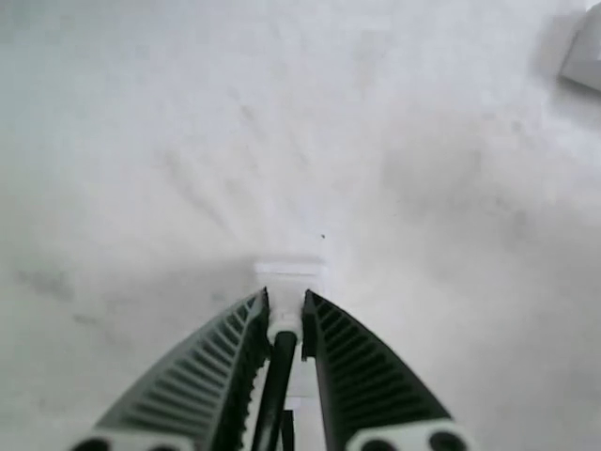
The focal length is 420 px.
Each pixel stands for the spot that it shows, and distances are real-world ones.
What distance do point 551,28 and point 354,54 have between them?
0.07 metres

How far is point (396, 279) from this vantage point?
167 mm

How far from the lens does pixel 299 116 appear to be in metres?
0.17

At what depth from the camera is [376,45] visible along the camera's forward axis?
164 mm

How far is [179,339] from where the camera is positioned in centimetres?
17.1

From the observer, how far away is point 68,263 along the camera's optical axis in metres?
0.17

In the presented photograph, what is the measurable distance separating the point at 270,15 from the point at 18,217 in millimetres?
129

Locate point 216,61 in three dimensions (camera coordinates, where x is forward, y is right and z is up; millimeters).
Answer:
(167, -33, 64)

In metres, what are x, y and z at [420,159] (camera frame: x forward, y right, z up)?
(0.165, 0.046, 0.026)

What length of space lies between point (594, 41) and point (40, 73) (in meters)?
0.21

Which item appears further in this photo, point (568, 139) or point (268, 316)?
point (568, 139)

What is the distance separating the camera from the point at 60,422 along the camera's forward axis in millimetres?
175

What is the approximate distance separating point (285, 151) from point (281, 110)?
1.6 cm

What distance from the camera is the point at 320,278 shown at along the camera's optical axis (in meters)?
0.17

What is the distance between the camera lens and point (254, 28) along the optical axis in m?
0.17

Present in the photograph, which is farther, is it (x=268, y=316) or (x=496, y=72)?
(x=496, y=72)
